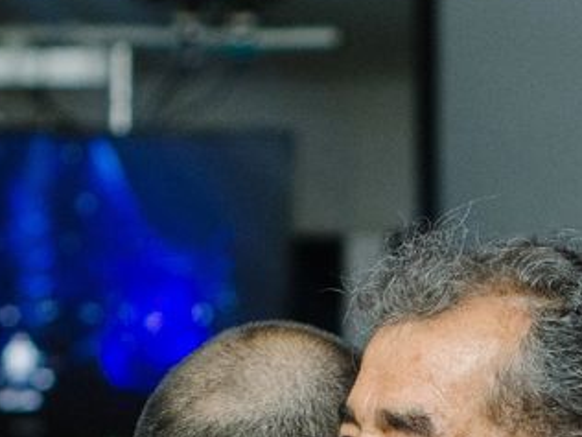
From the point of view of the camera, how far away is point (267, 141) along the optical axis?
4.32m

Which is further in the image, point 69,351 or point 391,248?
point 69,351

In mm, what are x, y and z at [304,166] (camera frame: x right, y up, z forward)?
(45, 169, 6993)

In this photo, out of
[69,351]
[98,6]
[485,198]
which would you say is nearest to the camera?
[485,198]

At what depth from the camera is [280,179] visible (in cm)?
430

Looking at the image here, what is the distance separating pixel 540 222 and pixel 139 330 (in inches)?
40.8

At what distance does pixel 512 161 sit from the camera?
3605 millimetres

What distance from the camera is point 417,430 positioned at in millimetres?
1342

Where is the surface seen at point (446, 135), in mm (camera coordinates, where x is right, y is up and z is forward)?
(267, 142, 3654)

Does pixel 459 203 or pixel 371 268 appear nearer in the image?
pixel 371 268

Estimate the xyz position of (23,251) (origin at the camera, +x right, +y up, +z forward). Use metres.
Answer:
(-0.55, -0.07, 4.33)

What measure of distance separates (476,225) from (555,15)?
0.38 meters

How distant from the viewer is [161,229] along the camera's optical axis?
4.32 meters

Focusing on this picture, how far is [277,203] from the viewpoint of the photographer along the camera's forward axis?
430cm

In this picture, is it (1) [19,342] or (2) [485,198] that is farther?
(1) [19,342]

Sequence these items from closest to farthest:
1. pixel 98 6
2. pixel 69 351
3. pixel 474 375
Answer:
pixel 474 375
pixel 69 351
pixel 98 6

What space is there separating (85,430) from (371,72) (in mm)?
2860

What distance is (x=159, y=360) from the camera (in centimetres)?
427

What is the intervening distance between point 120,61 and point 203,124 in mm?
913

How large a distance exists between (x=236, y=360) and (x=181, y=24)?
3170mm

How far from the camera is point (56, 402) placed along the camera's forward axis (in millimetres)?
4257

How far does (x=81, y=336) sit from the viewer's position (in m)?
4.29

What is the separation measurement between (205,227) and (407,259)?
9.36ft
